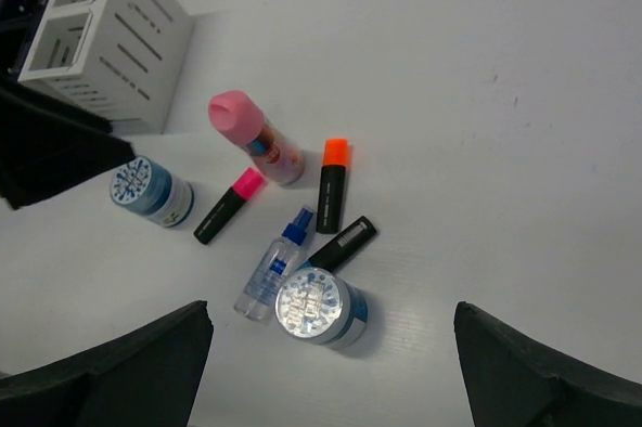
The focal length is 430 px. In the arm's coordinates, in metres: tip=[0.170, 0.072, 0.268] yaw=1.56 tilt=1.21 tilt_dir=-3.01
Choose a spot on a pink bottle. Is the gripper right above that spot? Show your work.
Pink bottle: at (235, 116)
Where the gripper would land: (444, 361)
Error right in the picture ≈ -0.147 m
Error up in the picture ≈ 0.203 m
Picture right, in the arm's axes = (cos(yaw), sin(yaw)) = (cos(1.56), sin(1.56)) = (0.011, 1.000)
Picture up, in the arm's axes = (-sin(yaw), cos(yaw)) = (-1.000, 0.011)
Move = error right * picture right + error up * picture up = -0.147 * (0.011, 1.000) + 0.203 * (-1.000, 0.011) = (-0.205, -0.145) m
Target = tip + move = (0.170, 0.072) + (-0.205, -0.145) = (-0.035, -0.073) m
Distance to move = sqrt((-0.205)^2 + (-0.145)^2) = 0.251 m
Lined up (within 0.02 m)? 0.251 >= 0.02, so no
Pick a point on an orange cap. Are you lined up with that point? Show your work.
Orange cap: at (336, 146)
Where the gripper would land: (444, 361)
Error right in the picture ≈ -0.097 m
Error up in the picture ≈ 0.227 m
Picture right, in the arm's axes = (cos(yaw), sin(yaw)) = (cos(1.56), sin(1.56)) = (0.011, 1.000)
Picture up, in the arm's axes = (-sin(yaw), cos(yaw)) = (-1.000, 0.011)
Move = error right * picture right + error up * picture up = -0.097 * (0.011, 1.000) + 0.227 * (-1.000, 0.011) = (-0.228, -0.095) m
Target = tip + move = (0.170, 0.072) + (-0.228, -0.095) = (-0.058, -0.023) m
Distance to move = sqrt((-0.228)^2 + (-0.095)^2) = 0.247 m
Lined up (within 0.02 m)? 0.247 >= 0.02, so no
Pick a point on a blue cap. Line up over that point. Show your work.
Blue cap: at (296, 233)
Where the gripper would land: (444, 361)
Error right in the picture ≈ -0.138 m
Error up in the picture ≈ 0.130 m
Picture right, in the arm's axes = (cos(yaw), sin(yaw)) = (cos(1.56), sin(1.56)) = (0.011, 1.000)
Picture up, in the arm's axes = (-sin(yaw), cos(yaw)) = (-1.000, 0.011)
Move = error right * picture right + error up * picture up = -0.138 * (0.011, 1.000) + 0.130 * (-1.000, 0.011) = (-0.132, -0.137) m
Target = tip + move = (0.170, 0.072) + (-0.132, -0.137) = (0.038, -0.065) m
Distance to move = sqrt((-0.132)^2 + (-0.137)^2) = 0.190 m
Lined up already (within 0.02 m)? 0.190 >= 0.02, so no
